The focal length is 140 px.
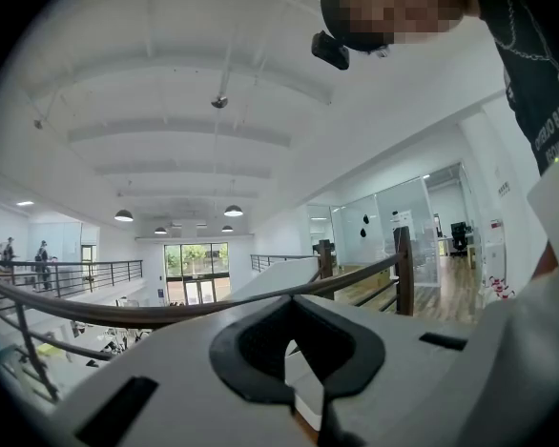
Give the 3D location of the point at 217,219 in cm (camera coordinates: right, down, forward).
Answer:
(-309.9, -19.6, 698.7)

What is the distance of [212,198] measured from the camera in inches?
221.12

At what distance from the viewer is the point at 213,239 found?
270.03 inches

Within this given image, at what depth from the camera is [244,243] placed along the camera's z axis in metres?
7.34

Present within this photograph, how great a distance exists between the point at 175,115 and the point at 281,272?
12.336 ft

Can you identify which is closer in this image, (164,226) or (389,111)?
(389,111)

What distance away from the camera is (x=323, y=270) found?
2.54 metres

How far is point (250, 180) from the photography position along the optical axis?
16.885ft

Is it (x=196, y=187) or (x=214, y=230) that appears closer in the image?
(x=196, y=187)

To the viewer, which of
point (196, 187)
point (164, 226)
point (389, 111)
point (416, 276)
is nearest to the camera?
point (389, 111)

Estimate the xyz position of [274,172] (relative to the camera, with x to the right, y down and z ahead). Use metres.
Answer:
(-0.180, -1.648, 4.542)

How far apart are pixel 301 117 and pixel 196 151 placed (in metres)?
2.84

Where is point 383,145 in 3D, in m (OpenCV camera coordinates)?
(1.274, -0.979, 1.394)

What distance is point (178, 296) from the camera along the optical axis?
646.1 cm

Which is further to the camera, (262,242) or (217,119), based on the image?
(262,242)

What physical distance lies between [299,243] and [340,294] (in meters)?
1.68

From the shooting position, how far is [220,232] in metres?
7.00

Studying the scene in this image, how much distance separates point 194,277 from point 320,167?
300.01 inches

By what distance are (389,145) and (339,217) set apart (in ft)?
11.54

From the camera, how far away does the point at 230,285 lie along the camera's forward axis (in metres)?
7.02

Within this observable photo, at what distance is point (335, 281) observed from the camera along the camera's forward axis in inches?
27.61

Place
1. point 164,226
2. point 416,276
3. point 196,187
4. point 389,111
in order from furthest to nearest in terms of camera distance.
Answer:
point 164,226 > point 196,187 > point 416,276 > point 389,111

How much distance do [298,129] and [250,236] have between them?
5.71m
